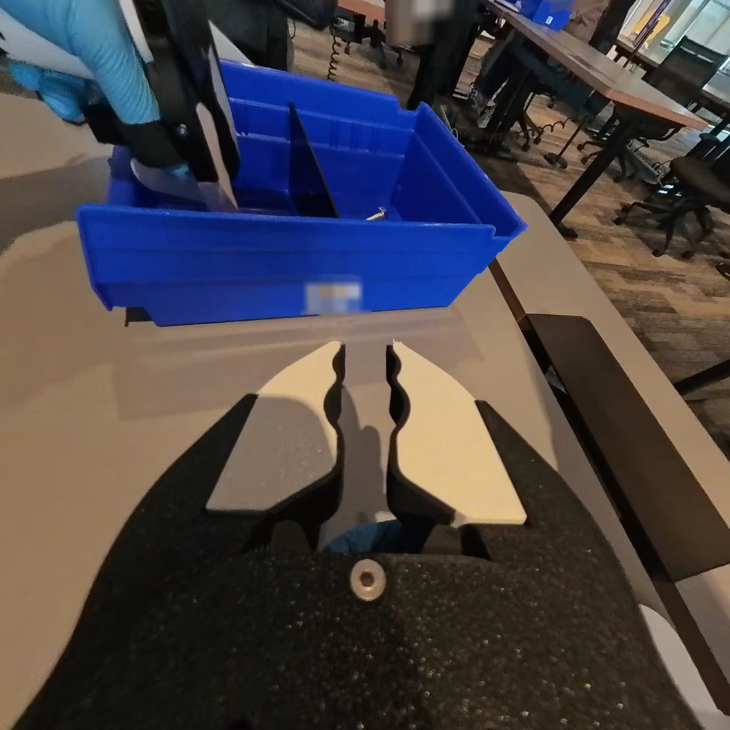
- Is the spot at pixel (173, 202) out past 15 centimetres from the camera?
= Yes.
- How far does the camera sit from the spot at pixel (706, 532)? (Unit: centimetres) Number only.
= 25.6
- What's the range from the camera to the spot at pixel (709, 276)? (Unit: centimetres) Number only.
= 251.6
- In terms of distance to the camera, which is greater: the spot at pixel (161, 410) or the spot at pixel (690, 332)?
= spot at pixel (690, 332)
- What's the distance to the spot at pixel (199, 415) from the camera position? (Unit: centimetres) Number only.
= 20.4
- Let me know the depth of the spot at pixel (176, 163). (Unit: centimetres) Number only.
= 19.6
